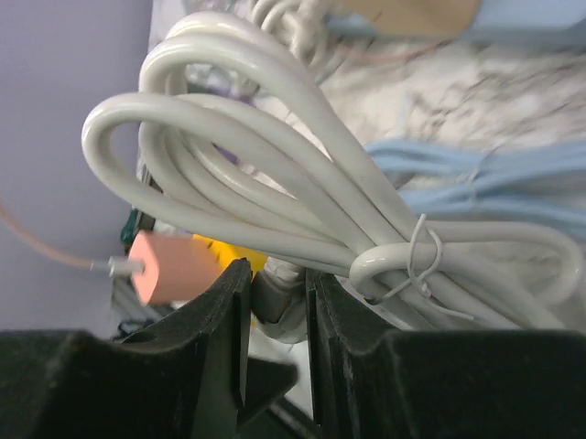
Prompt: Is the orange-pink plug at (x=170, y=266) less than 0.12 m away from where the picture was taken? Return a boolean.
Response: False

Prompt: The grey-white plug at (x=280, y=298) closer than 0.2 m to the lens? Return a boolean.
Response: True

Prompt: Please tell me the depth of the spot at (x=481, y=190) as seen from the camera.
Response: 0.178 m

